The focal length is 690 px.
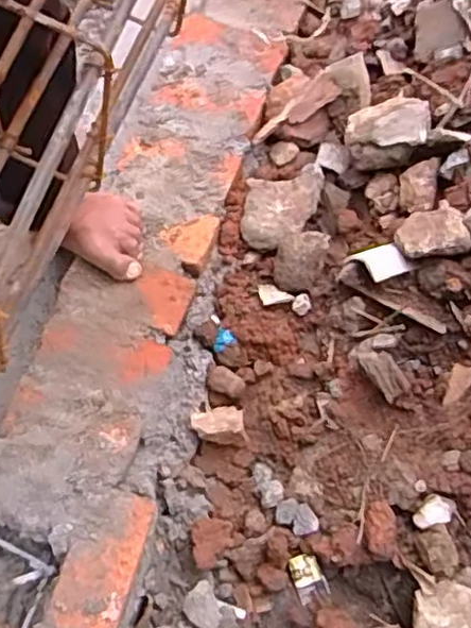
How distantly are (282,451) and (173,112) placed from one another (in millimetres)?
483

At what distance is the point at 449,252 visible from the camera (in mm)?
787

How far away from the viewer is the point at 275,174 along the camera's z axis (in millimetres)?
965

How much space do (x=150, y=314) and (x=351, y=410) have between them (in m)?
0.276

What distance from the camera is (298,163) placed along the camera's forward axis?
3.155 ft

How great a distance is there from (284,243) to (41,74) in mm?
401

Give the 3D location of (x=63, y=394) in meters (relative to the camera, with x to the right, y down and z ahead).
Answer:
(-0.205, 0.096, 0.813)

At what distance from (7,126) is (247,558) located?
22.29 inches

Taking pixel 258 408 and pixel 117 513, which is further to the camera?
pixel 258 408

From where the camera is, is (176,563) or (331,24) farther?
(331,24)

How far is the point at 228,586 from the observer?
33.09 inches

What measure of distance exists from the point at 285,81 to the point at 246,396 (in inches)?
17.03

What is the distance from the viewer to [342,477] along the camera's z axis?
0.835m

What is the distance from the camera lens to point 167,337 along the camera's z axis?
855 mm

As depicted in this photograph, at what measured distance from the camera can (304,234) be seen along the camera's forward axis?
88.3 centimetres

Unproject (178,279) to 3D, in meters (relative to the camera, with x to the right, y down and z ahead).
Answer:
(-0.072, -0.042, 0.873)

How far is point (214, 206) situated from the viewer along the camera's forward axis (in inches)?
36.12

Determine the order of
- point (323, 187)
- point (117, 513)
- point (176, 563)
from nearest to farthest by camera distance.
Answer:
1. point (117, 513)
2. point (176, 563)
3. point (323, 187)

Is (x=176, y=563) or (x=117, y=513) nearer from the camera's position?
(x=117, y=513)

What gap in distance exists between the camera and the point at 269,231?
90.4 cm

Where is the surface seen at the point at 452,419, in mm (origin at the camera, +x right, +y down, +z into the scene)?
(253, 123, 809)

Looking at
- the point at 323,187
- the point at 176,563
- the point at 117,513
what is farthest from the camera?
the point at 323,187

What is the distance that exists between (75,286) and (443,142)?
47.8 centimetres
